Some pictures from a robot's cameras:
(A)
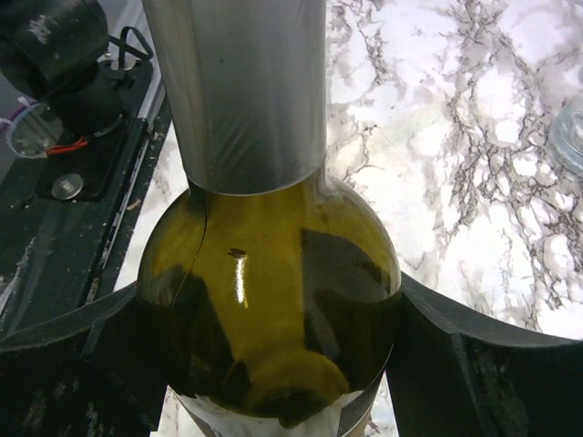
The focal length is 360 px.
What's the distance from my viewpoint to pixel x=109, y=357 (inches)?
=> 3.3
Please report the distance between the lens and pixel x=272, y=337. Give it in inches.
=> 2.9
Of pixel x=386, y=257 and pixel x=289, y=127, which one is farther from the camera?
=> pixel x=386, y=257
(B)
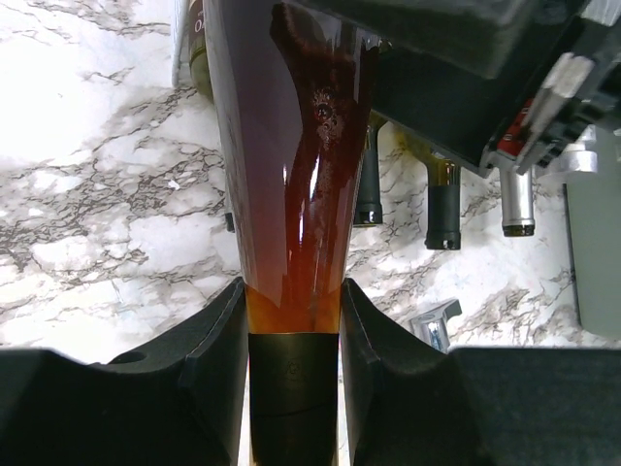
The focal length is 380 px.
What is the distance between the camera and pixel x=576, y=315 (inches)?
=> 18.4
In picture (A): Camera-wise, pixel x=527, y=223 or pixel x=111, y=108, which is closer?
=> pixel x=527, y=223
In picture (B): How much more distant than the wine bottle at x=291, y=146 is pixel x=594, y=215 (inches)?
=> 12.6
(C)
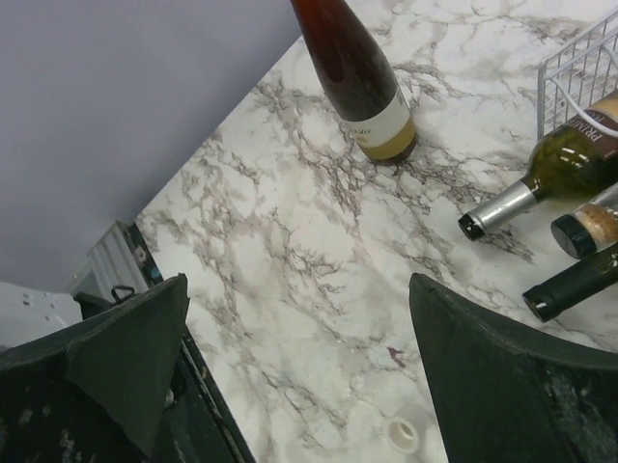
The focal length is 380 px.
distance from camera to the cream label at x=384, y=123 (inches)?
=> 16.7
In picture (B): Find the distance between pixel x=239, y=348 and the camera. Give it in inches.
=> 4.3
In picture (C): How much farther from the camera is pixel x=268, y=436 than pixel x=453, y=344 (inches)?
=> 13.5
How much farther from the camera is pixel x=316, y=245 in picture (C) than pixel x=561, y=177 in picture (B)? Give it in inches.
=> 10.9
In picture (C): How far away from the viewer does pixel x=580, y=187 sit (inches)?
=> 13.0
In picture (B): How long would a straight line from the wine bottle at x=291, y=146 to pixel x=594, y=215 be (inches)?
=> 18.2
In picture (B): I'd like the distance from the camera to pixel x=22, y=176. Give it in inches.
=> 9.7
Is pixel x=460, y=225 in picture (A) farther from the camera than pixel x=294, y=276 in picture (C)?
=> No.
